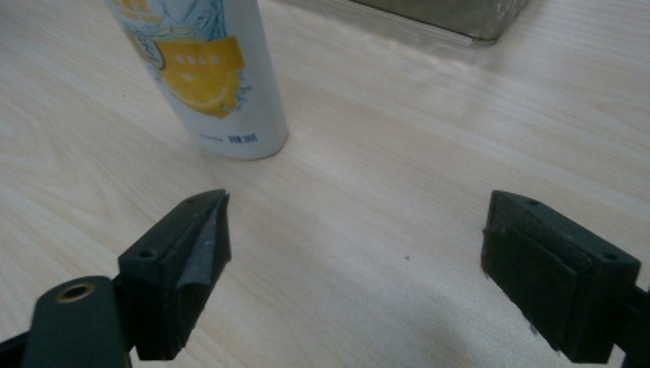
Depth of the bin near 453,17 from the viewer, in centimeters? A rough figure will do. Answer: 21
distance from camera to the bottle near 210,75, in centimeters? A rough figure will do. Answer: 13
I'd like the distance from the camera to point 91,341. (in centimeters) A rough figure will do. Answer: 5
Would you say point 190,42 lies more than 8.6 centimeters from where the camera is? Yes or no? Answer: yes
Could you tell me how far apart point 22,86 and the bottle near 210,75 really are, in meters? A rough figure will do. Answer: 0.21
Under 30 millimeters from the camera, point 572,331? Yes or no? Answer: no
